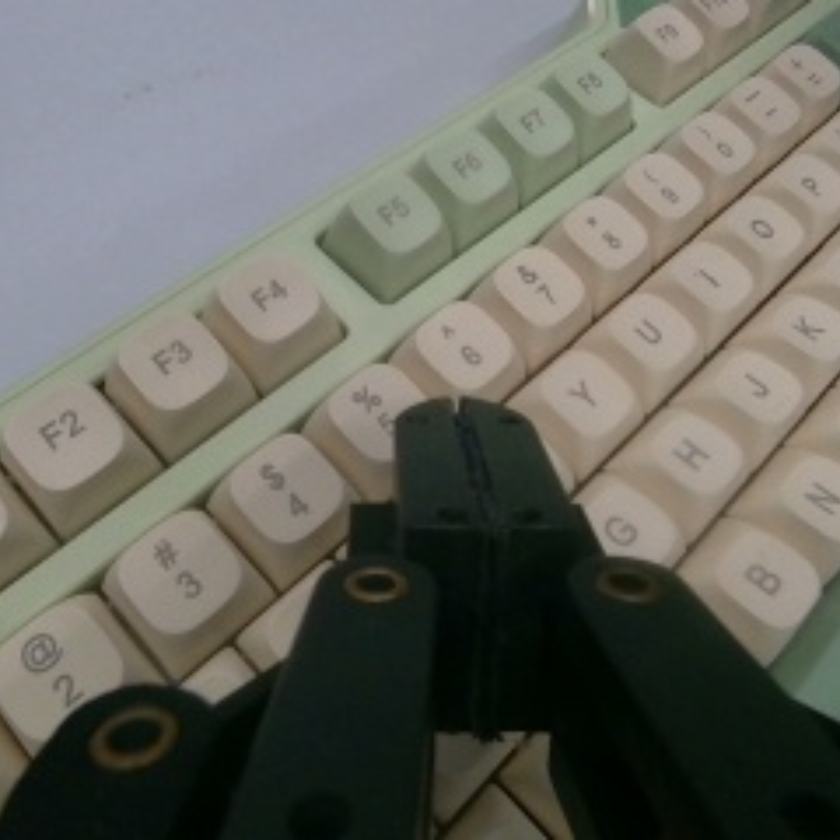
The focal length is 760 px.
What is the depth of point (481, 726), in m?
0.076
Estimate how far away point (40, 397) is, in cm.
11.1
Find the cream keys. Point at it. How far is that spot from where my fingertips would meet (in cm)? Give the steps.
Where the fingertips would meet: at (439, 471), depth ~ 11.4 cm
Cream keys: at (579, 397), depth ~ 12.4 cm
Ahead = object depth - fingertip depth = 12.4 - 11.4 = 1.0 cm
Right of the fingertips ~ 2.4 cm
Down from the fingertips ~ -1.1 cm
Distance = sqrt(ahead**2 + right**2 + down**2) = sqrt(1.0**2 + 2.4**2 + (-1.1)**2) = 2.8 cm
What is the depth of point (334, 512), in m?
0.110
